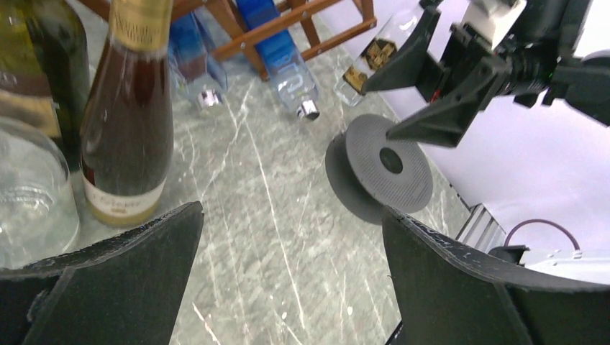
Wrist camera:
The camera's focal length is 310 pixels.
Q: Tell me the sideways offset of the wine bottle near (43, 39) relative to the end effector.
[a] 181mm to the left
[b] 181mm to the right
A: [a]
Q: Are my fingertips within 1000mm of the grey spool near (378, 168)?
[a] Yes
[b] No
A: [a]
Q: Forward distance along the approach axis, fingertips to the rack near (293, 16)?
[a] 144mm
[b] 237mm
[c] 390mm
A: [c]
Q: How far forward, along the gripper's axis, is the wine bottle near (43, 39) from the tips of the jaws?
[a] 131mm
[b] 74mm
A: [a]
